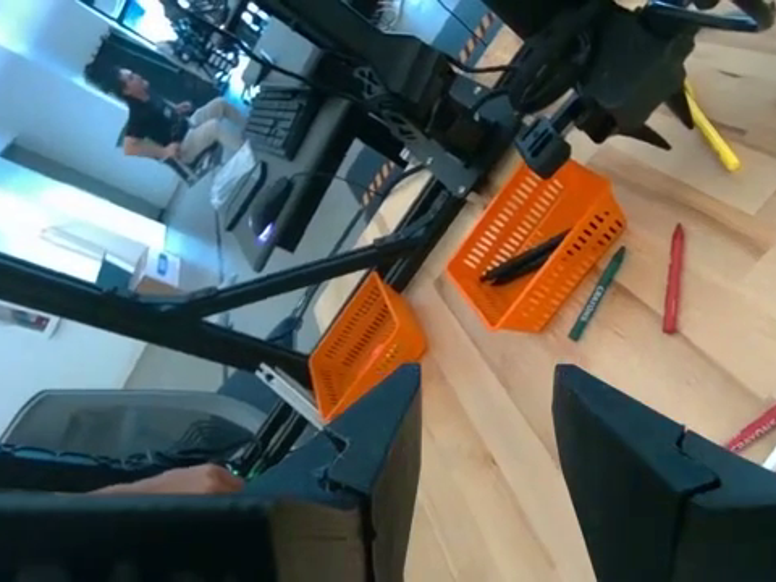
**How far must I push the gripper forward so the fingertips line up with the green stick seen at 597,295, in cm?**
31.2 centimeters.

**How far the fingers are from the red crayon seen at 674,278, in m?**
0.324 meters.

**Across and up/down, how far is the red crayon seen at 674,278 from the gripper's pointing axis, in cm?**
Right 16.1 centimeters; down 6.9 centimeters.

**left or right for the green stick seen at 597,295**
Right.

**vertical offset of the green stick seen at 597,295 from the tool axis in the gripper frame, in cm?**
Down 9.7 centimeters.

